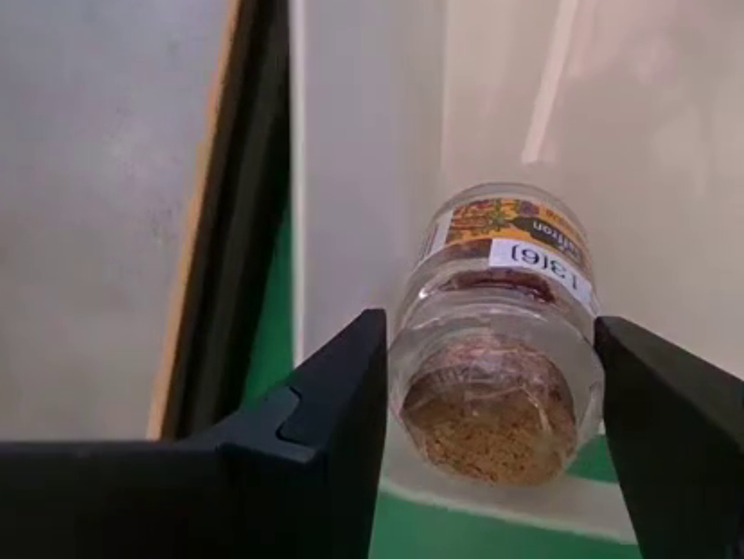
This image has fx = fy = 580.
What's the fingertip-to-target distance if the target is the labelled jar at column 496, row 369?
1.9 cm
